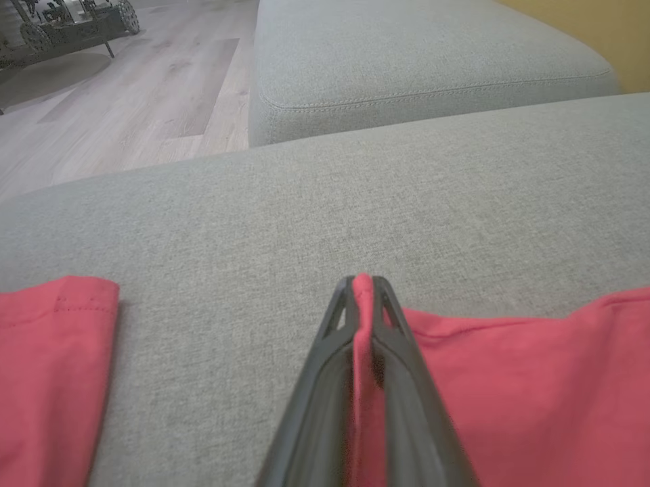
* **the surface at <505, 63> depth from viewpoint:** 42.8 cm
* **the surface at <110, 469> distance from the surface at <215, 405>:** 3.9 cm
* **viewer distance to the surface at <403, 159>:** 22.9 cm
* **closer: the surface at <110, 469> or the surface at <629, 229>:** the surface at <110, 469>
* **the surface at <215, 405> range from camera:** 12.9 cm
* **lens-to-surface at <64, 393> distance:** 12.6 cm
